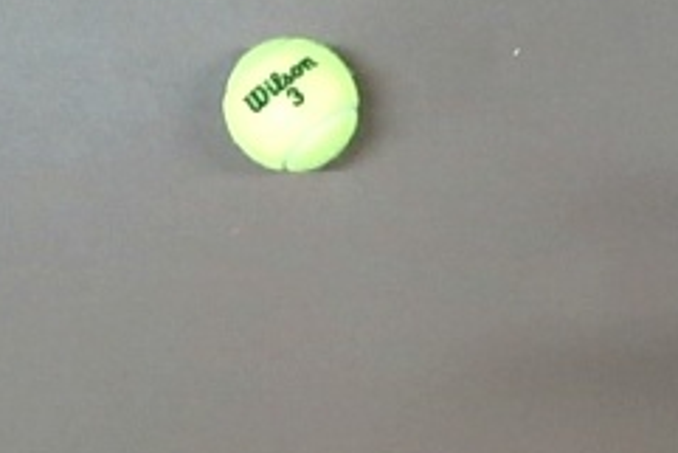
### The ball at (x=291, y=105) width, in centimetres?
Approximately 6.9 cm

